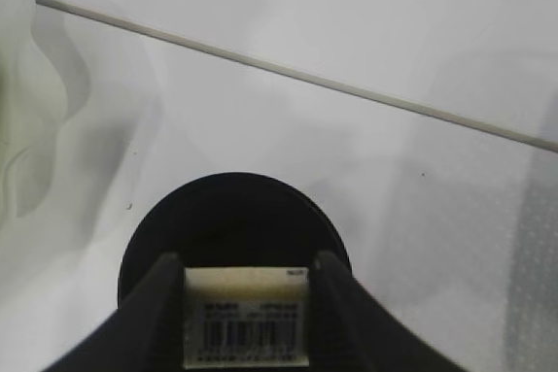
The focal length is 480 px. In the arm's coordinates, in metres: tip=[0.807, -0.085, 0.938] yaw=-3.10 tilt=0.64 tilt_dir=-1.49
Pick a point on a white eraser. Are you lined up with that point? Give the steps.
White eraser: pixel (248, 318)
Going straight down, the gripper lands at: (244, 266)
Gap right in the image: about 0.002 m
Gap up in the image: about -0.011 m
Image right, in the arm's axes = (cos(yaw), sin(yaw)) = (cos(-3.10), sin(-3.10)) = (-0.999, -0.042)
Image up, in the arm's axes = (-sin(yaw), cos(yaw)) = (0.042, -0.999)
Move = gap right * image right + gap up * image up = 0.002 * (-0.999, -0.042) + (-0.011) * (0.042, -0.999) = (-0.002, 0.011) m
Goal = tip + move = (0.807, -0.085) + (-0.002, 0.011) = (0.805, -0.074) m
Length of the move = sqrt((-0.002)^2 + 0.011^2) = 0.011 m
Lined up (within 0.02 m)? 0.011 < 0.02, so yes
